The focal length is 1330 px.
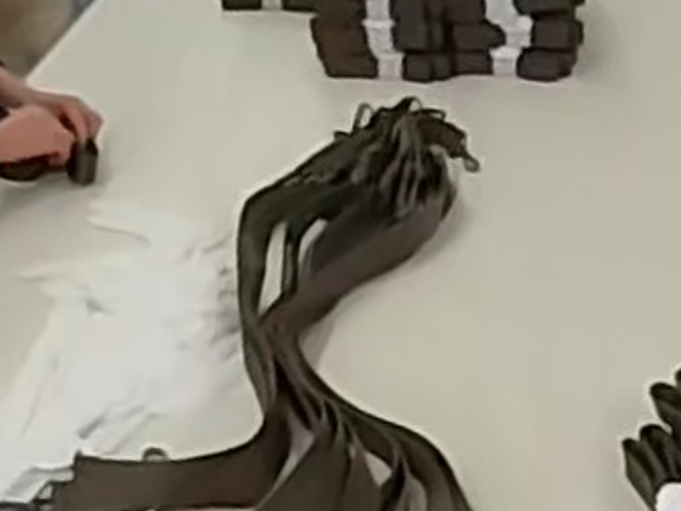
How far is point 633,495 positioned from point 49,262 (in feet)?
2.450

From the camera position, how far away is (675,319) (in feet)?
4.387

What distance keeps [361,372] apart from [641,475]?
32.5cm

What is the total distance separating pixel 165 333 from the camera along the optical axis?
4.525 ft

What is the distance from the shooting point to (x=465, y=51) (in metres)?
2.071

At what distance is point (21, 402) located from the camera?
4.194 ft

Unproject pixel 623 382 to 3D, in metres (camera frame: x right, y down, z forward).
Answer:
(0.265, 0.119, 1.231)

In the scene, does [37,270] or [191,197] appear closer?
[37,270]

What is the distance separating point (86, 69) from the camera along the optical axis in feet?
7.238

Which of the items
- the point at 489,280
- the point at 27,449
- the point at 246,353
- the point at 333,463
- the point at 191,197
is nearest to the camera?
the point at 333,463

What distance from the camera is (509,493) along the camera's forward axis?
1099 mm

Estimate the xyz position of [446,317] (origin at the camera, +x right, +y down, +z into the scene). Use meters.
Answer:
(0.113, 0.066, 1.412)

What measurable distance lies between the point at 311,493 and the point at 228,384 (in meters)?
0.265

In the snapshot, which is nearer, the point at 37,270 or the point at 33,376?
the point at 33,376

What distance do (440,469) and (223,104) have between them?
3.388ft

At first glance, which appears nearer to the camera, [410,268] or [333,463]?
[333,463]

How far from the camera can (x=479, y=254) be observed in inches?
60.16

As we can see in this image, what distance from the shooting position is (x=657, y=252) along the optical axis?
1488 millimetres

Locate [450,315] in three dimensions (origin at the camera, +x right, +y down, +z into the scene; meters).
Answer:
(0.117, 0.064, 1.415)

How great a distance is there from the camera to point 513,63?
2049mm

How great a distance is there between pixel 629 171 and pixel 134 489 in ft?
2.807

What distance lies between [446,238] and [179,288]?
32.2 centimetres

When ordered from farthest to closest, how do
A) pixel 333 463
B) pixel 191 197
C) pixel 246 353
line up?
pixel 191 197, pixel 246 353, pixel 333 463
